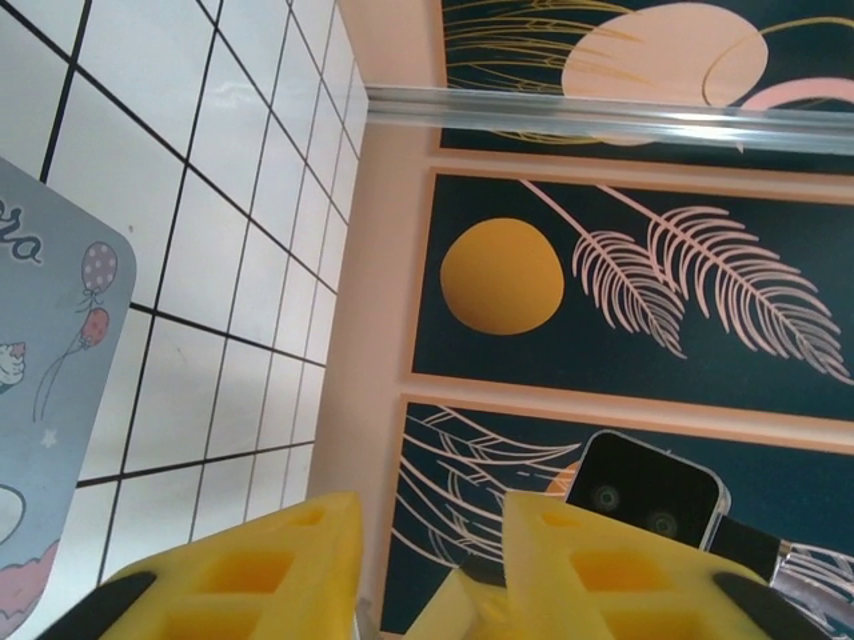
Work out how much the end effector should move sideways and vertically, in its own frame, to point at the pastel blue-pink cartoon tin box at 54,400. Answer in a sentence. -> The sideways and vertical offset from the gripper's axis to the pastel blue-pink cartoon tin box at 54,400 is 11.5 centimetres to the left and 2.0 centimetres down.
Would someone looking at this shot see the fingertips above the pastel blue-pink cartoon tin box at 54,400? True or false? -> False.
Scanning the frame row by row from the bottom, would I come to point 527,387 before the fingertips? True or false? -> False.
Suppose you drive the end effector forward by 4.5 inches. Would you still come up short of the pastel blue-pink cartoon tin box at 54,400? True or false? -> false
